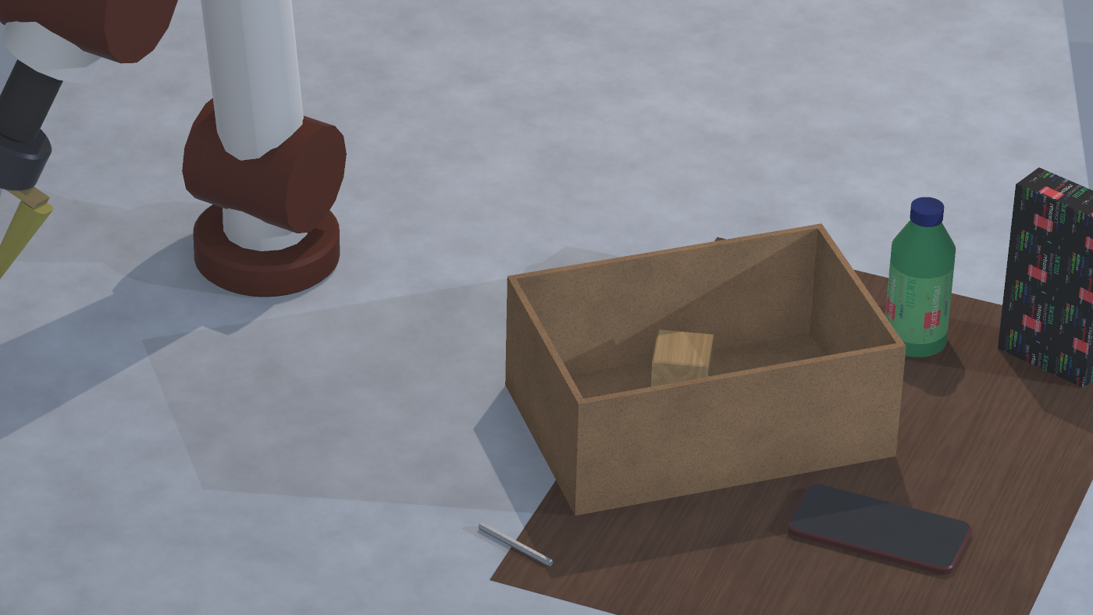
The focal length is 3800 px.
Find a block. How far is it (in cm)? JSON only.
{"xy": [681, 357], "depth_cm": 339.7}
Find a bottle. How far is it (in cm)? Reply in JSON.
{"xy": [921, 279], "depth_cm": 344.7}
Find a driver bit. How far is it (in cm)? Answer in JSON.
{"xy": [515, 544], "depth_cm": 325.0}
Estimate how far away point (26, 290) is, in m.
3.555
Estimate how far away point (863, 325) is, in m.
3.378
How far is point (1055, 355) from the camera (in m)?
3.466
